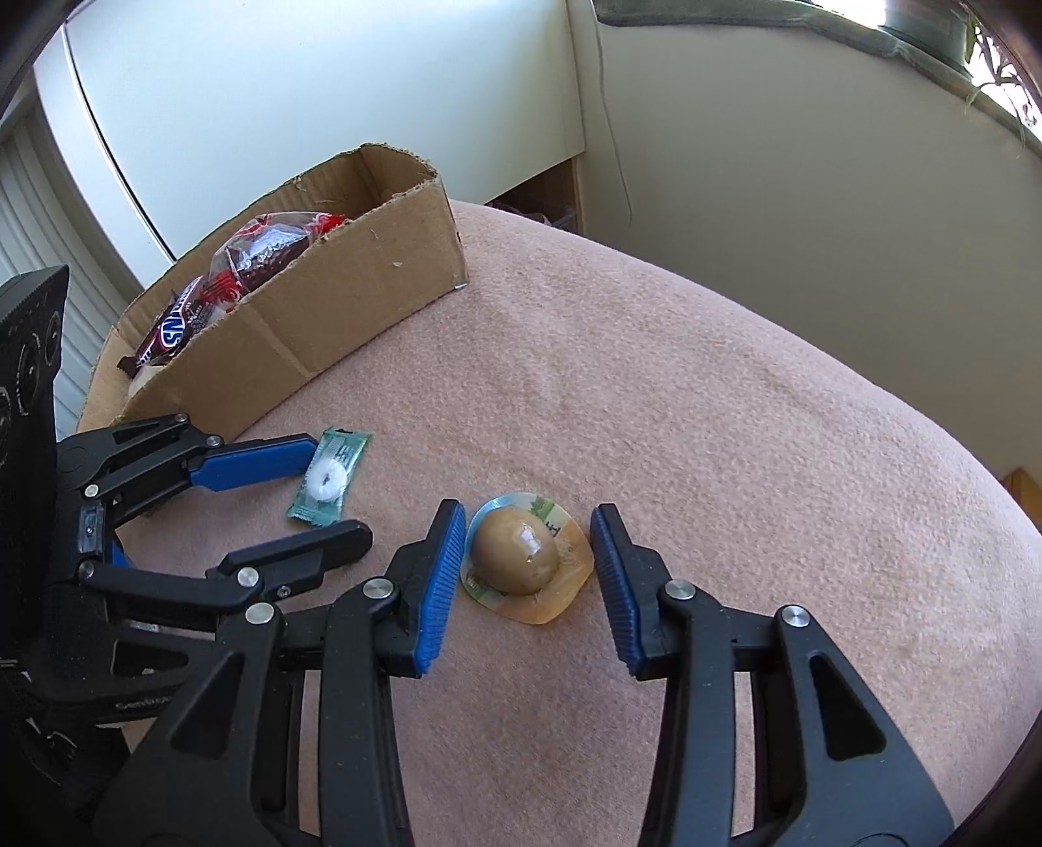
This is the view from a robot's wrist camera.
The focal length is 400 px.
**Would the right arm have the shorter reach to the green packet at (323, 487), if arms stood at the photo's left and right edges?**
no

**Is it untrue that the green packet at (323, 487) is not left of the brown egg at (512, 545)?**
yes

